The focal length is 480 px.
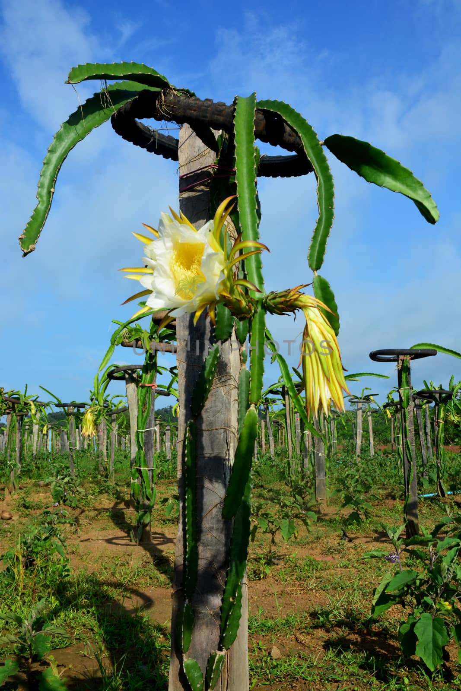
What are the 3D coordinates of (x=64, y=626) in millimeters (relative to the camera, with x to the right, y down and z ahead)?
(-1049, 1769, 3018)

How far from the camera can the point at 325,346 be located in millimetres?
1077

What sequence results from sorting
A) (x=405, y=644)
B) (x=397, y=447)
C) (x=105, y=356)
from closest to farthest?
(x=405, y=644) → (x=105, y=356) → (x=397, y=447)

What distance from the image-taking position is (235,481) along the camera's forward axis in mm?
1140

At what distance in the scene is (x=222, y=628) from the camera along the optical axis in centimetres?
141

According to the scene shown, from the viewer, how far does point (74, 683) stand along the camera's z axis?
7.67 ft

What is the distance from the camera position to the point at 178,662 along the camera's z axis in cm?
153

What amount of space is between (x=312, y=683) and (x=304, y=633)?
1.89ft

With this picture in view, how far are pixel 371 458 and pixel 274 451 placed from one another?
320 centimetres

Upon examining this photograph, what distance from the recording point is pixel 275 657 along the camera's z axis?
254cm

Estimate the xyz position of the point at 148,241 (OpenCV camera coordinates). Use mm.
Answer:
(-194, -248, 1136)

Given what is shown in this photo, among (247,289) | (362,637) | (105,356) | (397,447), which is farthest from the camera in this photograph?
(397,447)

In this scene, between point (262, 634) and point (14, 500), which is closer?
point (262, 634)

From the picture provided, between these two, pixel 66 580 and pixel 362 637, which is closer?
pixel 362 637

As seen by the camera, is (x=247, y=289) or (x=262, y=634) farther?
(x=262, y=634)

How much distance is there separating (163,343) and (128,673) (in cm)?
332

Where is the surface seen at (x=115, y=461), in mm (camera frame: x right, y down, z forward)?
(-3237, 3256, 13484)

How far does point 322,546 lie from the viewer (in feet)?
16.3

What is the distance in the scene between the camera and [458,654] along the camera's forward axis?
2.44 m

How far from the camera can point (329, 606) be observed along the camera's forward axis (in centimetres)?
315

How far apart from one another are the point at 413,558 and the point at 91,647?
2793mm

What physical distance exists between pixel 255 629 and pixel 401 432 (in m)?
3.27

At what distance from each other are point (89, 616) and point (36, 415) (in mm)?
6478
